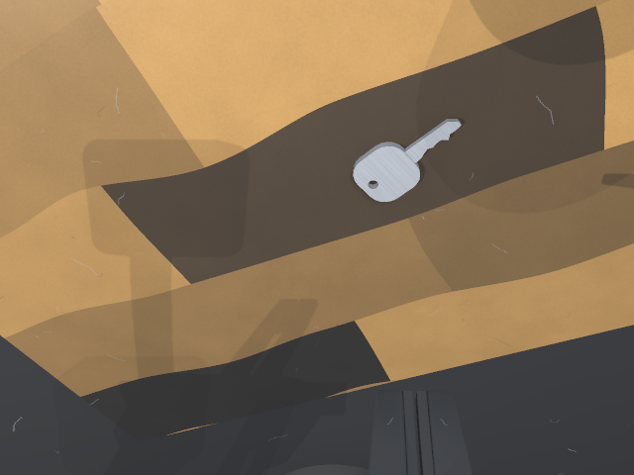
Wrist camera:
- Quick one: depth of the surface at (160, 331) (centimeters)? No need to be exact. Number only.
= 28
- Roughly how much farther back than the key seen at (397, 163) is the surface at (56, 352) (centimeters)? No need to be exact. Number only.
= 9
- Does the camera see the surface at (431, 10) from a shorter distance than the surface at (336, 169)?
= Yep
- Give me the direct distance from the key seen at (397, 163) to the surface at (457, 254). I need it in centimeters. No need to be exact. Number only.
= 6
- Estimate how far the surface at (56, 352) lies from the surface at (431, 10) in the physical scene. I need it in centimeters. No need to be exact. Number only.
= 25
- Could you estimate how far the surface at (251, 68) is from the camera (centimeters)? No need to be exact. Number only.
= 19
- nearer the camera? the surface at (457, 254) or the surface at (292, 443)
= surface at (457, 254)
